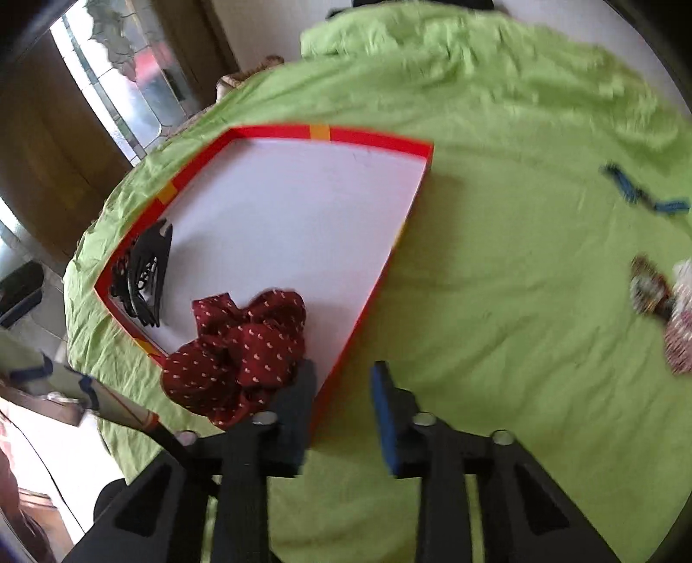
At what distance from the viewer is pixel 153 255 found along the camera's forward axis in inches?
7.14

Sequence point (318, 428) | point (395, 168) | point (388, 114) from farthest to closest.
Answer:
1. point (388, 114)
2. point (395, 168)
3. point (318, 428)

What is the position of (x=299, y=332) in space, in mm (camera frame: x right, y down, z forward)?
(-23, 19, 144)

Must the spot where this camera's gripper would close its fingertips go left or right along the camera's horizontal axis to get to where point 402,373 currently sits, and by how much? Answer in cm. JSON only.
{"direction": "right", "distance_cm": 3.3}

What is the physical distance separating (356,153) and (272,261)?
14.3 centimetres

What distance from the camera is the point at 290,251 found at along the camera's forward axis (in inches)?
7.50

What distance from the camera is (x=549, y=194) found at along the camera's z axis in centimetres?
18.7

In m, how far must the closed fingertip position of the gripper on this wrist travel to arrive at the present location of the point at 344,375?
0.021

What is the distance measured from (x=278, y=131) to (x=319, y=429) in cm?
30.7

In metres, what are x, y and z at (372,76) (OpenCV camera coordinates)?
(0.051, -0.363, 0.321)

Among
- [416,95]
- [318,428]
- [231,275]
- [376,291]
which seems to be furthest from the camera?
[416,95]

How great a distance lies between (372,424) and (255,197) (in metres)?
0.215

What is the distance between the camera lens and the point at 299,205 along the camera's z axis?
214mm

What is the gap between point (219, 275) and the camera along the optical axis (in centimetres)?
19.2

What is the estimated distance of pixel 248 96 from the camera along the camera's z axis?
1.318 ft

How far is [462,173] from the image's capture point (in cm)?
21.7

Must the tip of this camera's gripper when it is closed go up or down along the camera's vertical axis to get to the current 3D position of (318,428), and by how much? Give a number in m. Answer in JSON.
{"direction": "down", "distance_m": 0.036}

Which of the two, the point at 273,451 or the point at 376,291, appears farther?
the point at 376,291

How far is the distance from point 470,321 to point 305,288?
108 millimetres

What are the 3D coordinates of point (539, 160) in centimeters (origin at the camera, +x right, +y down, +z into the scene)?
(22.6, -15.7, 20.9)

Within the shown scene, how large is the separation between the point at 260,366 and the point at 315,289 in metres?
0.070

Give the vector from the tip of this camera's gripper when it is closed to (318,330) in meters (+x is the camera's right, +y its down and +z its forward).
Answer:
(-0.015, -0.017, 0.029)

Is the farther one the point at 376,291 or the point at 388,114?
the point at 388,114

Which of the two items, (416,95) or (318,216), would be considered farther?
(416,95)

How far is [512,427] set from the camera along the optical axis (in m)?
0.115

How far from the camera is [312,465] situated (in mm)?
124

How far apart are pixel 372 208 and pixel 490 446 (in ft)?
0.589
